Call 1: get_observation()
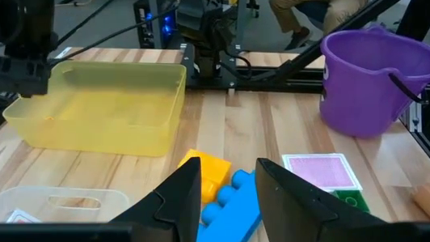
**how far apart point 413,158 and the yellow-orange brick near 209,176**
About 322 millimetres.

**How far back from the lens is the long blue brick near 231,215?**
About 294 millimetres.

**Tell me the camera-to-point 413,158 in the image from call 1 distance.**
About 409 millimetres.

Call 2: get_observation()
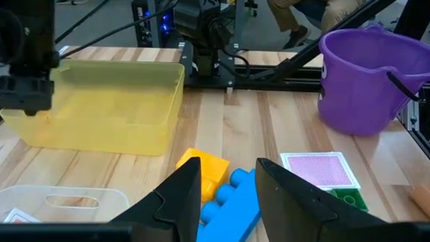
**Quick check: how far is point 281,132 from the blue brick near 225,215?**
About 207 millimetres.

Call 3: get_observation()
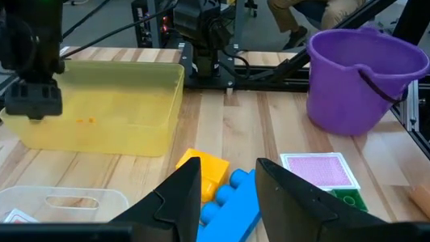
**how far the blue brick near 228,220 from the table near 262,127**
About 211 millimetres.

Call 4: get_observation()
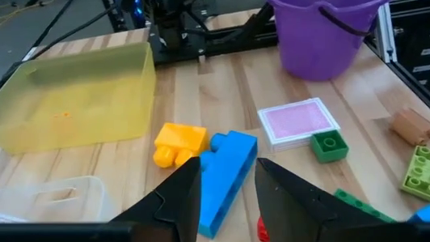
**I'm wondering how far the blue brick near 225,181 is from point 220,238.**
About 61 millimetres.

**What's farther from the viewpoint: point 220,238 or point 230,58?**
Point 230,58.

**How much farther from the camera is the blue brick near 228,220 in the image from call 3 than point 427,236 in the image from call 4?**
253 millimetres.

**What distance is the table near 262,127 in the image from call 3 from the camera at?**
About 463 millimetres.

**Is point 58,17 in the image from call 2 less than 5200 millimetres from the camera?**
Yes.

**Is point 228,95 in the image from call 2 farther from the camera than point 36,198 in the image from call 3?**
Yes.

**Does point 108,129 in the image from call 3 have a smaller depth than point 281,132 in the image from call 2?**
Yes.

